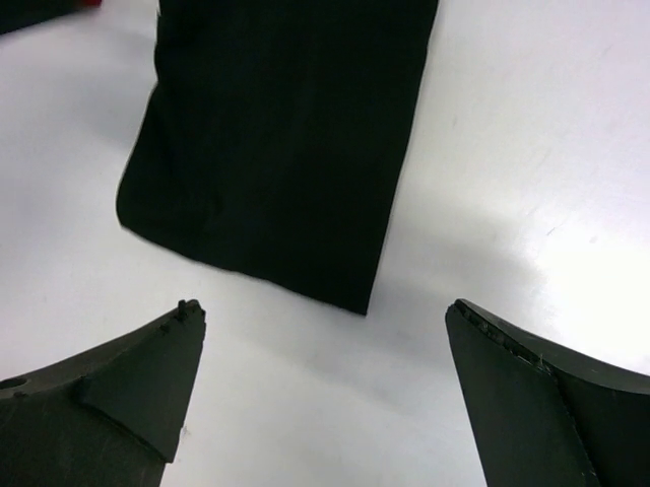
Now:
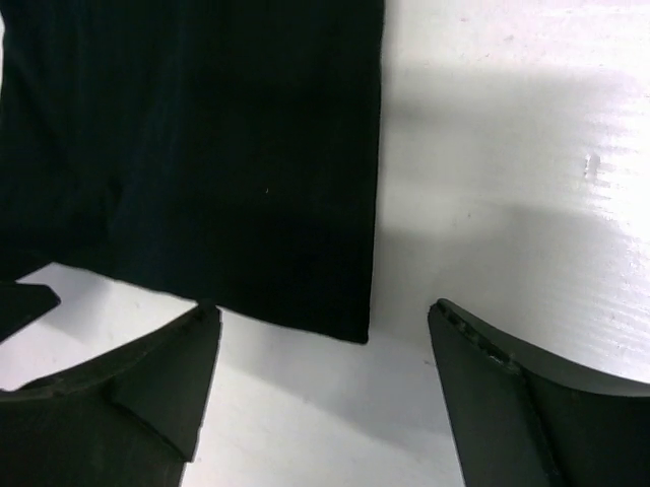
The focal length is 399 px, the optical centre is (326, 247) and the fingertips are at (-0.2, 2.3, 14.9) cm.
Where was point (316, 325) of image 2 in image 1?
[334, 299]
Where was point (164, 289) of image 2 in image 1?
[236, 269]
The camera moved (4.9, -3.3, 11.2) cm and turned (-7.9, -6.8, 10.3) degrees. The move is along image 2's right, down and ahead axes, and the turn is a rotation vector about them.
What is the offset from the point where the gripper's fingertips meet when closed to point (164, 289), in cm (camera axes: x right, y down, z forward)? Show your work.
Same point in image 1: (236, 269)
Lens distortion: small
Without the rotation = (236, 269) rotated by (7.9, 6.8, -10.3) degrees = (285, 225)
Disparity in x = 285 - 164 = 121 px
Pixels from centre = 285 - 326 = -41 px
Depth = (focal length * move right - pixels from centre * move ahead) / disparity = (399 * 4.9 - (-41) * 11.2) / 121 = (1955.1 - (-459.2)) / 121 = 2414.3 / 121 = 20.0 cm
Right of the camera = (x - centre x) * depth / focal length = (164 - 326) * 20.0 / 399 = -8.1 cm
Down from the camera = (y - centre y) * depth / focal length = (289 - 247) * 20.0 / 399 = 2.1 cm
Offset = (right, down, depth) - fingertips = (-8.1, 2.1, 20.0) - (-0.2, 2.3, 14.9) = (-7.9, -0.2, 5.1) cm
Between the fingers? no
